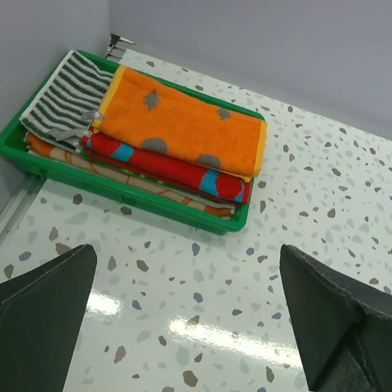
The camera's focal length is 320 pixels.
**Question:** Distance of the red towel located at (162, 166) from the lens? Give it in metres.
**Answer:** approximately 0.462m

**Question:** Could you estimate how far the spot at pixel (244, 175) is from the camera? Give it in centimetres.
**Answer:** approximately 47.0cm

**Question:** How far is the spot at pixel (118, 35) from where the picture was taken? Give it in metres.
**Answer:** approximately 0.722m

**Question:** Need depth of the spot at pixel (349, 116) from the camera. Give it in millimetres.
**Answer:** approximately 732mm

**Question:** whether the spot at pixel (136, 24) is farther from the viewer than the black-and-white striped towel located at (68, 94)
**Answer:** yes

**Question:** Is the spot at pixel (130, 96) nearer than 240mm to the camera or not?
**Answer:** no

